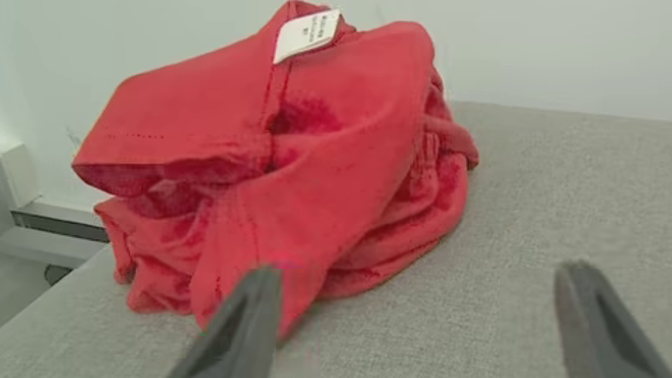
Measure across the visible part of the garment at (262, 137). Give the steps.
Actual size ≈ 13.6 cm
Edge pixels: (220, 48), (339, 296)
Apparent size = √((339 − 220)² + (296 − 48)²) = 275 px
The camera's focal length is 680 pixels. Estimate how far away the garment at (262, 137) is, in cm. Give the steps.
Depth = focal length × actual size ÷ apparent size = 680 × 13.6 ÷ 275 = 33.6 cm
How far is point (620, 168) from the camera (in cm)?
41.2
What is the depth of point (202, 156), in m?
0.291
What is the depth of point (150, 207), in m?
0.319
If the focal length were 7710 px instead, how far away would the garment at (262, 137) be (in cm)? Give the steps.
Depth = focal length × actual size ÷ apparent size = 7710 × 13.6 ÷ 275 = 381.3 cm
